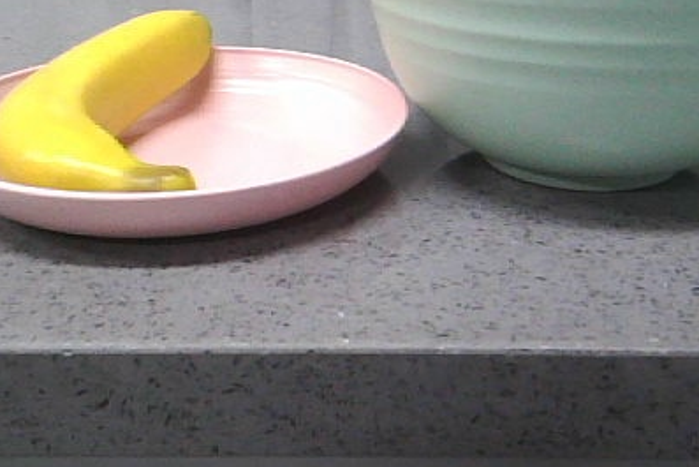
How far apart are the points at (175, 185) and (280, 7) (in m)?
0.59
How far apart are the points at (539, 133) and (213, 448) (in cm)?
15.4
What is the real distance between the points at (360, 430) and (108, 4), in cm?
69.8
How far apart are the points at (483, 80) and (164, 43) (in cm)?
17.0
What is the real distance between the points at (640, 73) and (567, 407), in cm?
11.0
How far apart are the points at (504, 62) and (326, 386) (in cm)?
12.5
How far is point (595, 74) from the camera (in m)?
0.28
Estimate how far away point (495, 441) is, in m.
0.26
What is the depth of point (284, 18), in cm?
84.8
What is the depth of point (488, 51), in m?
0.30
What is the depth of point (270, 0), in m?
0.84
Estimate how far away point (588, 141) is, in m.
0.30
